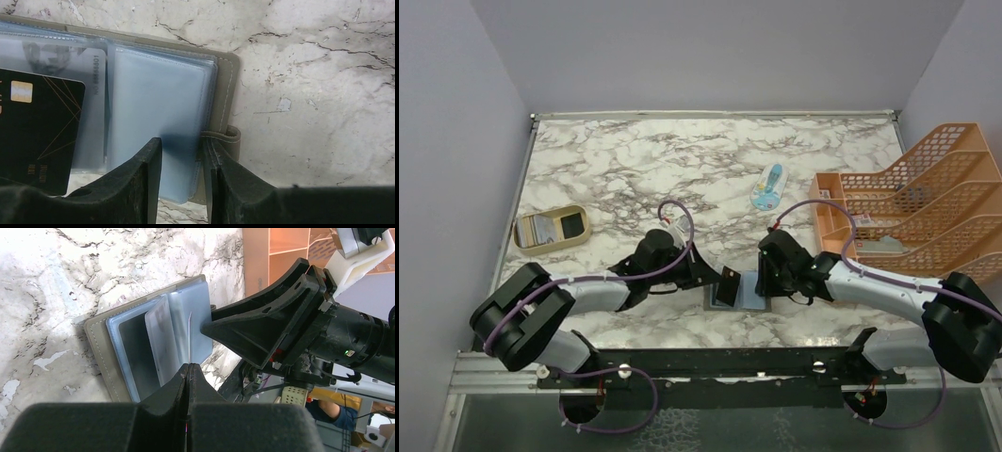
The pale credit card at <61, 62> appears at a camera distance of 14 cm.
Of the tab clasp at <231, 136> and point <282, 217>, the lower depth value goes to point <282, 217>.
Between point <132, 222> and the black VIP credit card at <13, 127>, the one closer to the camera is point <132, 222>.
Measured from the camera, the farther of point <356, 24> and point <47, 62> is point <47, 62>.
